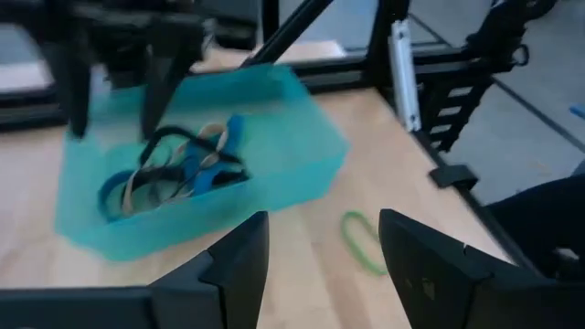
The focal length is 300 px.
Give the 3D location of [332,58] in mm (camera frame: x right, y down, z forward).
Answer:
(63, -185, 498)

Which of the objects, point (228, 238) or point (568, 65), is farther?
point (568, 65)

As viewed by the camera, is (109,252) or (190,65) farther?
(109,252)

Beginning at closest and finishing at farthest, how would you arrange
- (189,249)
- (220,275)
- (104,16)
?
1. (220,275)
2. (104,16)
3. (189,249)

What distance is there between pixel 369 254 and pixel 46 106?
1.450 ft

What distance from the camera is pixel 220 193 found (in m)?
0.26

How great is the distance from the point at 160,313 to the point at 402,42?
453 mm

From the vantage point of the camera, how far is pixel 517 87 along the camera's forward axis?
2.06m

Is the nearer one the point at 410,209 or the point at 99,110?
the point at 410,209

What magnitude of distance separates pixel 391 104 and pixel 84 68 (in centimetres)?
38.8

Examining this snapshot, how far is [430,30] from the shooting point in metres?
2.63

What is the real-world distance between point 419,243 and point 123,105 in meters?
0.40

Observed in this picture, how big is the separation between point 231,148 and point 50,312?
33.8 centimetres

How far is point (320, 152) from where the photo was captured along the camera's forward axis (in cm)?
35.7

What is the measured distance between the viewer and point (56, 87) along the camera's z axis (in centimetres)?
17.3

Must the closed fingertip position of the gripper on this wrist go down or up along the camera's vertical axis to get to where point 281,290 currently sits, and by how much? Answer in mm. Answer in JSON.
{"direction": "down", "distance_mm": 88}

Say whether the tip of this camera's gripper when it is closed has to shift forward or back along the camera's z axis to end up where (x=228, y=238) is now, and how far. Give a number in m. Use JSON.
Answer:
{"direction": "back", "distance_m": 0.028}

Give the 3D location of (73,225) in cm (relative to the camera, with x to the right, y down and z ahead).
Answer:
(-17.7, 4.6, 23.4)

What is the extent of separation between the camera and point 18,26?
16.4 centimetres

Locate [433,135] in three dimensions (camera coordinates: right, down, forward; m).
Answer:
(0.281, -0.065, 0.597)

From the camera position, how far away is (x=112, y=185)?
318 mm

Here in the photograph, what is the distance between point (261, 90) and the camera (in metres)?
0.41

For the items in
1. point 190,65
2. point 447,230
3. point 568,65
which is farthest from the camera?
point 568,65

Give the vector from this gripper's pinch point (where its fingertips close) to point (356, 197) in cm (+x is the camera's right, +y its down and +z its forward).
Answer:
(5.9, 1.4, 22.1)

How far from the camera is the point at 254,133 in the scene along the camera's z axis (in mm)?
393

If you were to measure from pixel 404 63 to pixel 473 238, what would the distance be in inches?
9.75

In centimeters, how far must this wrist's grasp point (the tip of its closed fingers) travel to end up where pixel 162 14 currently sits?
16.9
